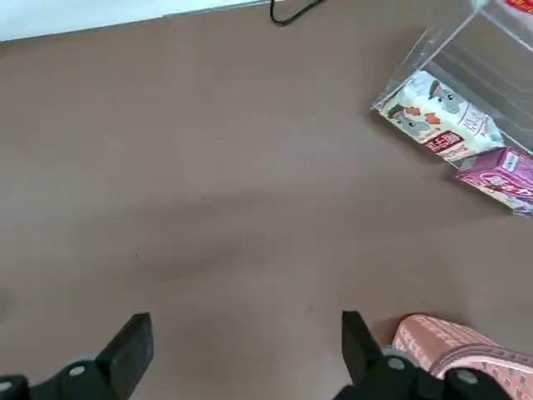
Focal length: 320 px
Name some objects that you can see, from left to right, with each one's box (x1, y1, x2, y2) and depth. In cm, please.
1. clear plastic bin: [372, 0, 533, 153], 40.9 cm
2. white snack bag: [380, 71, 503, 162], 44.2 cm
3. pink basket: [393, 314, 533, 400], 45.1 cm
4. pink candy box: [457, 148, 533, 202], 43.5 cm

